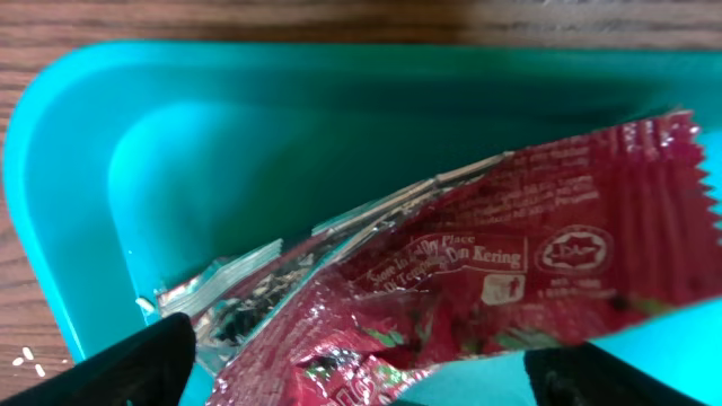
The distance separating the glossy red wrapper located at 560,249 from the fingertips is 5.4 centimeters.
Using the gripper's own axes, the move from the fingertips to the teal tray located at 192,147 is 4.2 centimeters left, 4.5 centimeters up and 1.7 centimeters forward.
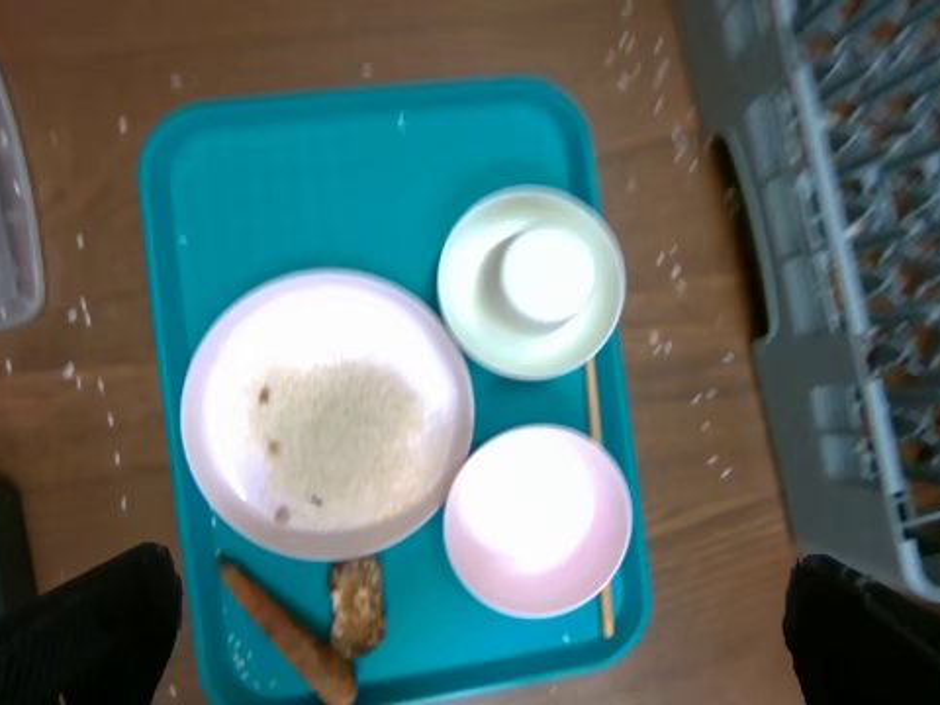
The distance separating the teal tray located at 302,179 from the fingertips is 39.1 centimeters.
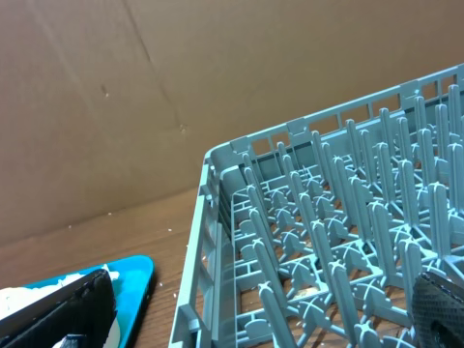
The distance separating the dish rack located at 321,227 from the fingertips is 18.4 centimeters.
